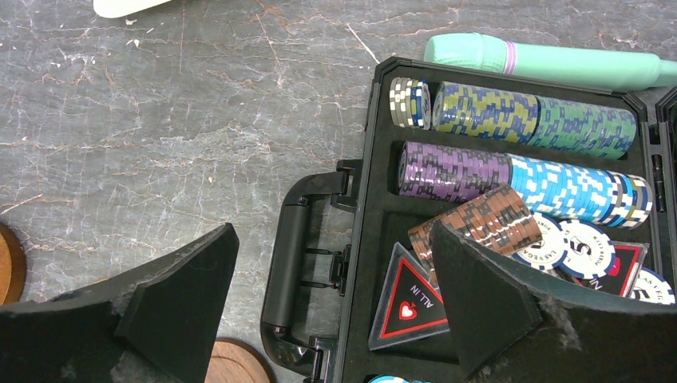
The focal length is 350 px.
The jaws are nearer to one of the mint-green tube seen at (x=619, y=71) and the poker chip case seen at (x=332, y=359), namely the poker chip case.
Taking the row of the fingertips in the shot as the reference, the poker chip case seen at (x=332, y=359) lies below it.
